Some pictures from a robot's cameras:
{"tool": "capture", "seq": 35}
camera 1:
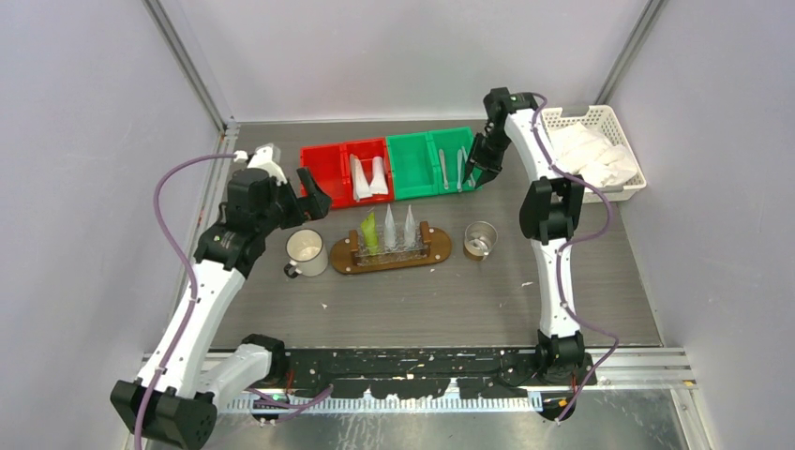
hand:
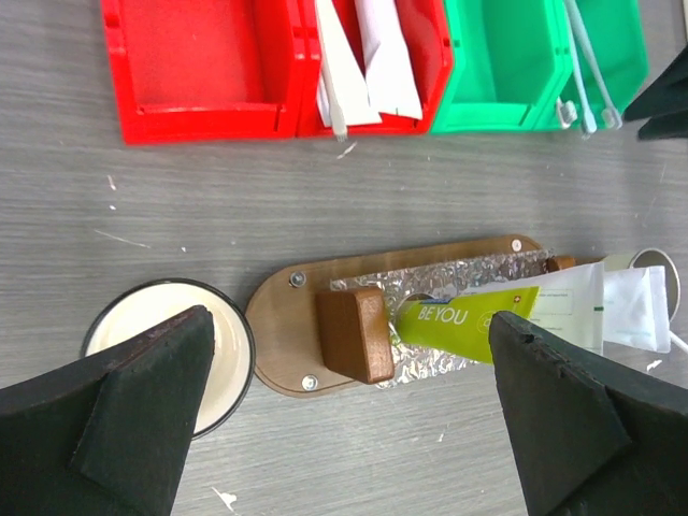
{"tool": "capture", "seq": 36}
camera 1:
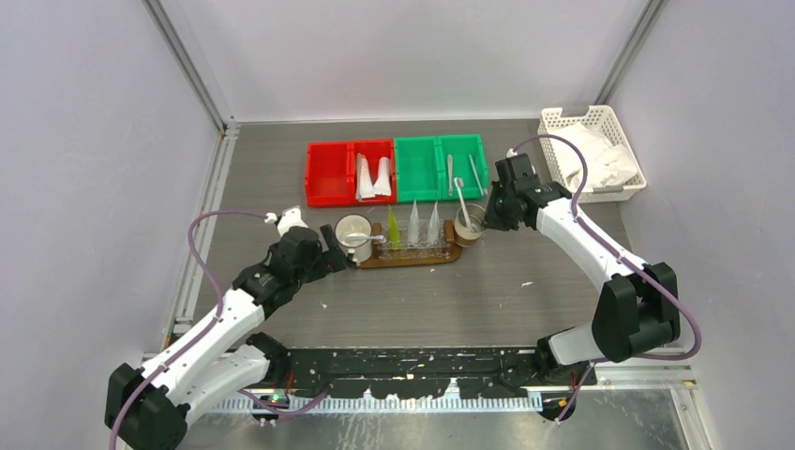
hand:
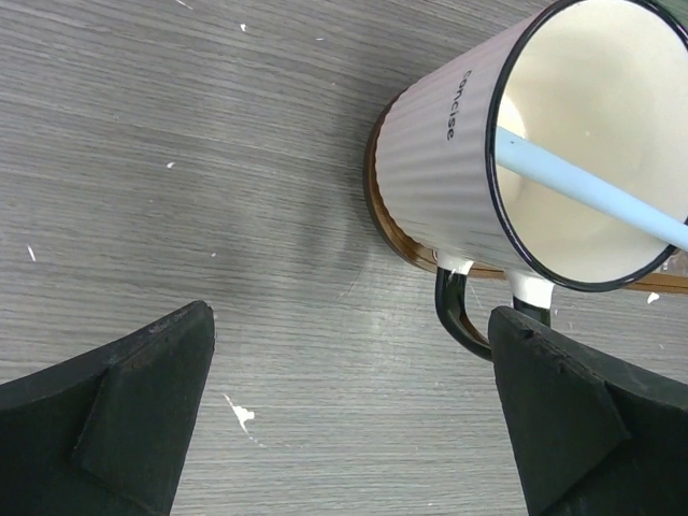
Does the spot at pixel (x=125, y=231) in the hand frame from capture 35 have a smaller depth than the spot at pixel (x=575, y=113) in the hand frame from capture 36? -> No.
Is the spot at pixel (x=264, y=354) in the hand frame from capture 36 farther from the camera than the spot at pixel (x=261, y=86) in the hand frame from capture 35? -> No.
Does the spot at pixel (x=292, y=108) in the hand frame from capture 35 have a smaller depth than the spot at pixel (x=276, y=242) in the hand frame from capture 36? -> No.
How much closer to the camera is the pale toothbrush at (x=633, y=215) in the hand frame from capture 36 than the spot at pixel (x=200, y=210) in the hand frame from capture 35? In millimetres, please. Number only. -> 213
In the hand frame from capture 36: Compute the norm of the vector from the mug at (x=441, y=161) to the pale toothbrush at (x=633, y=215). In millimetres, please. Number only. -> 63
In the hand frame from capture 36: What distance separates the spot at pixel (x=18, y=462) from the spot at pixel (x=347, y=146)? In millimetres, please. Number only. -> 198
